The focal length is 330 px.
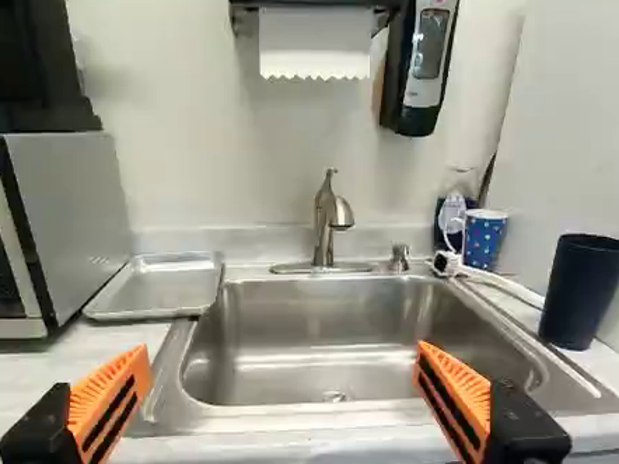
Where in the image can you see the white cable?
(493, 278)

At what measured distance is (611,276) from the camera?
0.50 metres

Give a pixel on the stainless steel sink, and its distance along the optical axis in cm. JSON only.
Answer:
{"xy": [308, 338], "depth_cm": 80.9}

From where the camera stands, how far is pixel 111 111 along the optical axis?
0.77m

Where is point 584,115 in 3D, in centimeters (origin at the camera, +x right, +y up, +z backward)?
(47.6, 19.8, -64.6)

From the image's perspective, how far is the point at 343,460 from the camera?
0.34 m

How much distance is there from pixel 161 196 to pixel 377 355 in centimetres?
67.5

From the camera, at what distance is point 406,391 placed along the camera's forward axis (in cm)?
71.7

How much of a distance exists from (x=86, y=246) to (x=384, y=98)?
72.4cm

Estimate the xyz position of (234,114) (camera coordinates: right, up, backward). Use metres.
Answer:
(-0.180, 0.275, -0.820)

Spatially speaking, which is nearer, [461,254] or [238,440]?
[238,440]

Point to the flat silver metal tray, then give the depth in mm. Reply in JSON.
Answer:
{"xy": [156, 288], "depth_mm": 686}

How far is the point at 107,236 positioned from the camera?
700 mm

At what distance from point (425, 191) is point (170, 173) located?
66.5cm

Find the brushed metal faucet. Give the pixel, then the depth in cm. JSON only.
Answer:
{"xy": [332, 220], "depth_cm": 59.7}

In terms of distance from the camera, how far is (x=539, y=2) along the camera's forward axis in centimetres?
76.6

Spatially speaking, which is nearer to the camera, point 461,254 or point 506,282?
point 506,282

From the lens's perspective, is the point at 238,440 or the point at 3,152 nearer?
the point at 238,440

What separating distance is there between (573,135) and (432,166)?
0.31 metres

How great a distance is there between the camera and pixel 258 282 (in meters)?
0.77

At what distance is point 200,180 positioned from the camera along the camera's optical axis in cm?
84.7
